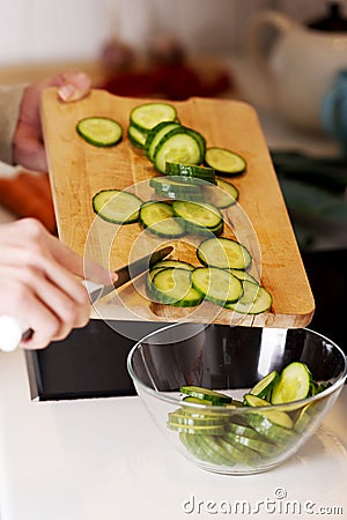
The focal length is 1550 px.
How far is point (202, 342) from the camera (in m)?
1.317
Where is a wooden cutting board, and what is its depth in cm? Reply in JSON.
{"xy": [137, 173], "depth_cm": 141.8}
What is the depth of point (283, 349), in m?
1.308
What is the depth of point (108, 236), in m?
1.320
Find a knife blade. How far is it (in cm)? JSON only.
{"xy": [127, 273], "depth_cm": 127.7}
